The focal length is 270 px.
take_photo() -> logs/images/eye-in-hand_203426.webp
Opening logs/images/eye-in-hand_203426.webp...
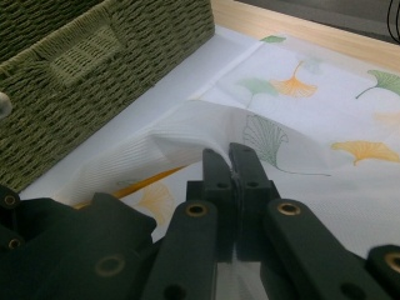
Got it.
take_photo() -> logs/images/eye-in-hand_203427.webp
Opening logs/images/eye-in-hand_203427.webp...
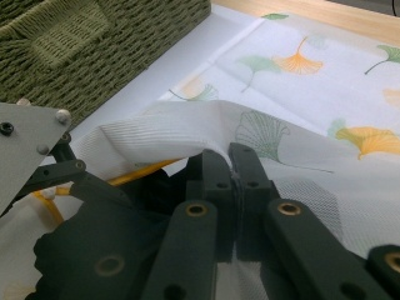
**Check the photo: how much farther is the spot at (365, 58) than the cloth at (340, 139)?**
Compared with the cloth at (340, 139), the spot at (365, 58) is farther from the lens by 0.04m.

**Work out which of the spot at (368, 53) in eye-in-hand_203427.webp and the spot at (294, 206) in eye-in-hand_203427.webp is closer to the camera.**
Between the spot at (294, 206) in eye-in-hand_203427.webp and the spot at (368, 53) in eye-in-hand_203427.webp, the nearer to the camera turns out to be the spot at (294, 206) in eye-in-hand_203427.webp.

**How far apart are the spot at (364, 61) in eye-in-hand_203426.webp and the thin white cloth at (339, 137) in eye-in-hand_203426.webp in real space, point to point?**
The spot at (364, 61) in eye-in-hand_203426.webp and the thin white cloth at (339, 137) in eye-in-hand_203426.webp sit about 0.12m from each other.

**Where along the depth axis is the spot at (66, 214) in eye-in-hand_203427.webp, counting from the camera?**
Along the camera's viewing axis, the spot at (66, 214) in eye-in-hand_203427.webp is 0.25m out.

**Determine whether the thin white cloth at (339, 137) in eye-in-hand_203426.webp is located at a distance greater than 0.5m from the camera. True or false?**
False.

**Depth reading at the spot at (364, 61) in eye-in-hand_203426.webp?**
The spot at (364, 61) in eye-in-hand_203426.webp is at a depth of 0.33m.

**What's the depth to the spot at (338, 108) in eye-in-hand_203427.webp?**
The estimated depth of the spot at (338, 108) in eye-in-hand_203427.webp from the camera is 0.26m.

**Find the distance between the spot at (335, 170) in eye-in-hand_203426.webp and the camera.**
From where the picture was taken, the spot at (335, 170) in eye-in-hand_203426.webp is about 0.26m away.

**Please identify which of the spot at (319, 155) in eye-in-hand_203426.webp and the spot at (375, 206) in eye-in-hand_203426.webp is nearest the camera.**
Looking at the spot at (319, 155) in eye-in-hand_203426.webp and the spot at (375, 206) in eye-in-hand_203426.webp, the camera sits closer to the spot at (375, 206) in eye-in-hand_203426.webp.

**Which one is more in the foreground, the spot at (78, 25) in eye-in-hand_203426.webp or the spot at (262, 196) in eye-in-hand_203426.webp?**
Looking at the spot at (78, 25) in eye-in-hand_203426.webp and the spot at (262, 196) in eye-in-hand_203426.webp, what sits nearer the lens is the spot at (262, 196) in eye-in-hand_203426.webp.

